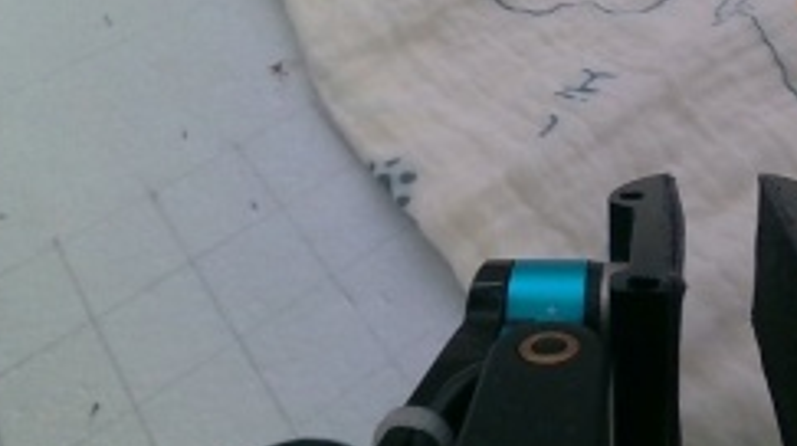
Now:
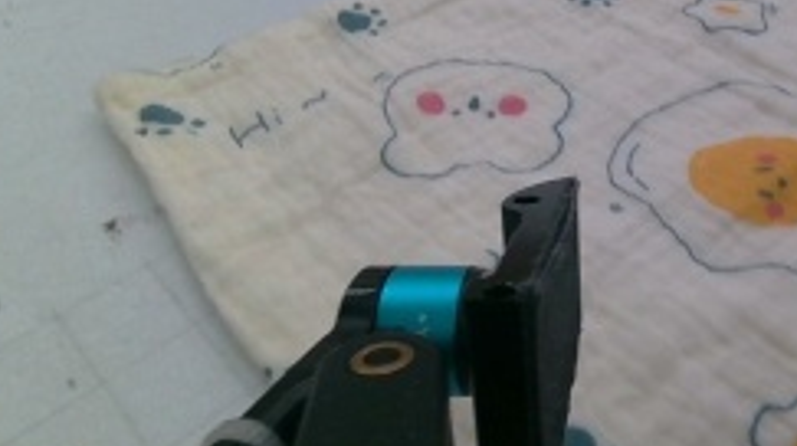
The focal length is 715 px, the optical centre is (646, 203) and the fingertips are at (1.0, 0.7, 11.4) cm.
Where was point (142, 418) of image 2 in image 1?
[318, 240]
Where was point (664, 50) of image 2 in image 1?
out of view
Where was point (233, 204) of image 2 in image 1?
[349, 21]
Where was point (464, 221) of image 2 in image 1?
[563, 53]
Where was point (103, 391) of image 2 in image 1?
[282, 215]
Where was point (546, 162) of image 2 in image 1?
[652, 6]
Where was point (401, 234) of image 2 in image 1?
[502, 60]
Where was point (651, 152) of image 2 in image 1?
[761, 4]
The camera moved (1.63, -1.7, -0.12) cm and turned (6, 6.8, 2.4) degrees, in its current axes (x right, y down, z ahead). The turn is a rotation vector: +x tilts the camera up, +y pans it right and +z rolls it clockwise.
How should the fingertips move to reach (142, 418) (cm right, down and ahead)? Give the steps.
In image 1: (318, 240)
Lens distortion: small
Corrected for the turn = (318, 240) rotated by (-6, -6.8, -2.4) degrees = (207, 338)
Parallax in y = 338 - 418 = -80 px
Pixels from centre = 338 - 203 = 135 px
Depth = (focal length × move down - pixels from centre × move ahead) / parallax = (715 × (-1.7) - 135 × (-0.12)) / (-80) = (-1215.5 - (-16.2)) / (-80) = -1199.3 / (-80) = 15.0 cm
Right of the camera ≈ -10.7 cm
Down from the camera ≈ 4.6 cm
From the fingertips = (right, down, depth) - fingertips = (-10.7, 4.6, 15.0) - (1.0, 0.7, 11.4) = (-11.7, 3.9, 3.6) cm
Is that point where the fingertips would close? no
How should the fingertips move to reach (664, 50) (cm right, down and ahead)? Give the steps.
In image 1: out of view, so can't triangulate
Estimated depth ≈ 23.1 cm
Right of the camera = (x - centre x) × depth / focal length = (664 - 646) × 23.1 / 715 = 0.6 cm
Down from the camera = (y - centre y) × depth / focal length = (50 - 203) × 23.1 / 715 = -4.9 cm
From the fingertips = (right, down, depth) - fingertips = (0.6, -4.9, 23.1) - (1.0, 0.7, 11.4) = (-0.4, -5.6, 11.7) cm
Is that point where the fingertips would close? no
